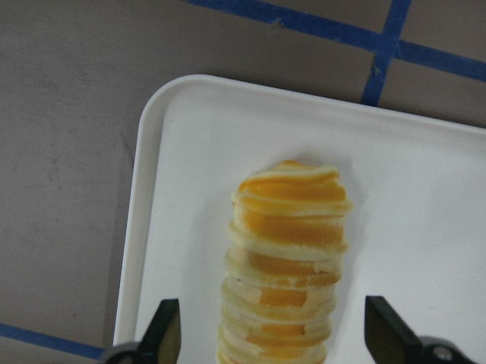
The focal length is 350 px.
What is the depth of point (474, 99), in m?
0.196
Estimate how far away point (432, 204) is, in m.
0.208
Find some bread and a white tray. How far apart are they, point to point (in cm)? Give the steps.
Bread: at (286, 250), depth ≈ 17.2 cm
White tray: at (425, 227), depth ≈ 21.1 cm
Gap in the image plane ≈ 8.8 cm
Depth gap = 21.1 - 17.2 = 3.9 cm
Straight-line distance = √(gap in the image plane² + depth gap²) = √(8.8² + 3.9²) = 9.6 cm
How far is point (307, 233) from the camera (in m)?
0.174
